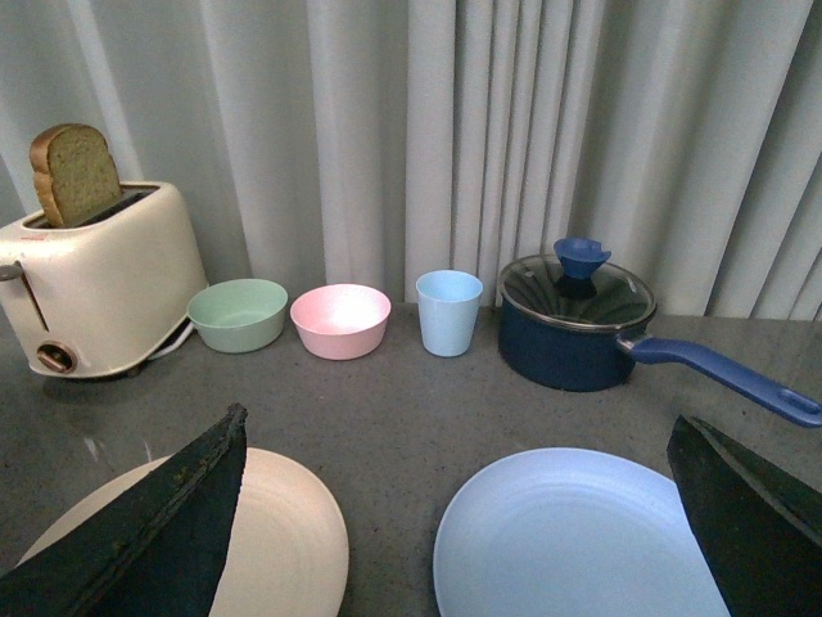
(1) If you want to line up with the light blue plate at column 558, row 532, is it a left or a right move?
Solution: Right
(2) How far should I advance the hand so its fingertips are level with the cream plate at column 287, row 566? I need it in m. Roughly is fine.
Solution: 0.14 m
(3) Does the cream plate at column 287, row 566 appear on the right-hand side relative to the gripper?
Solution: No
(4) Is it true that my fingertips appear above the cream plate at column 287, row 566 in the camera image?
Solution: Yes
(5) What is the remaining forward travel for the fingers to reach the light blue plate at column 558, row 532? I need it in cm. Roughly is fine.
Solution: 18 cm
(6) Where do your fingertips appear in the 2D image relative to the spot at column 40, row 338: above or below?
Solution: Below
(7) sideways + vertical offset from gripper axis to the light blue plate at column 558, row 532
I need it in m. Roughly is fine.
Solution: 0.10 m to the right, 0.27 m down
